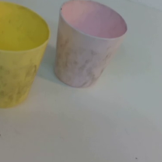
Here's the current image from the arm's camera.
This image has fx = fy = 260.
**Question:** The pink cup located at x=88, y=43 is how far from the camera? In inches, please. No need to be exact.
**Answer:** 12 in

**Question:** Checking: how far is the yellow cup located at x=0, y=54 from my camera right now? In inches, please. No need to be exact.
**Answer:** 10 in

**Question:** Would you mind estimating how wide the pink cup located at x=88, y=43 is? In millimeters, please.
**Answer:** 78 mm

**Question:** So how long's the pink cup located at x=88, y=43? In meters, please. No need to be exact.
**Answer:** 0.12 m

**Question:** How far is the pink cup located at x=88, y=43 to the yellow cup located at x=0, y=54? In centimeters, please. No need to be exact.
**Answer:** 11 cm

